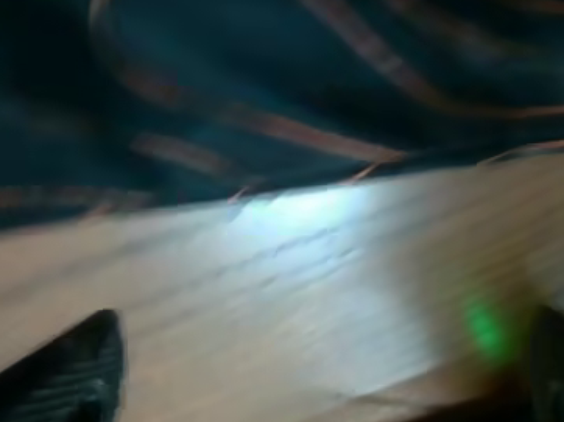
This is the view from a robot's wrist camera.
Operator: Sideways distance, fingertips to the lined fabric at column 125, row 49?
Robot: Left: 4.2 cm
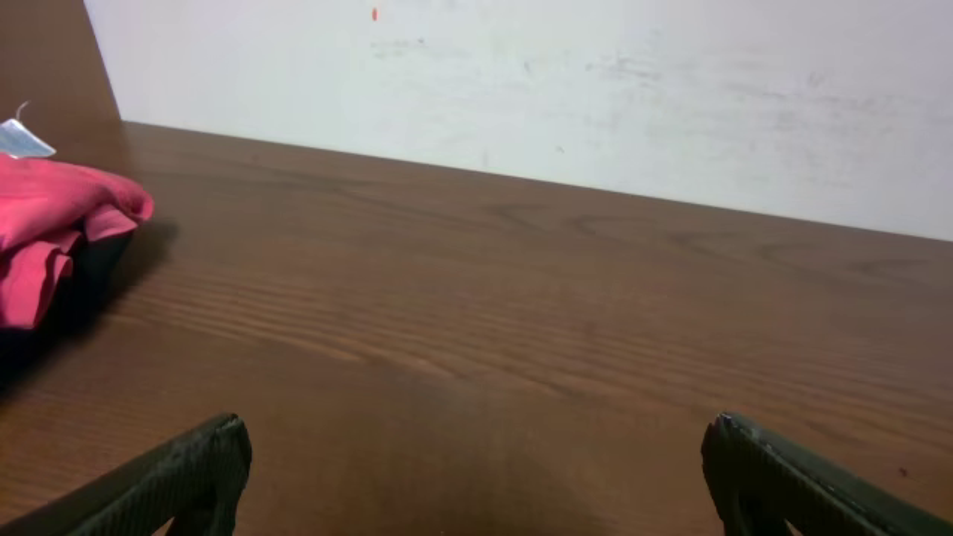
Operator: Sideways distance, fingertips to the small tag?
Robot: Left: 33.1 cm
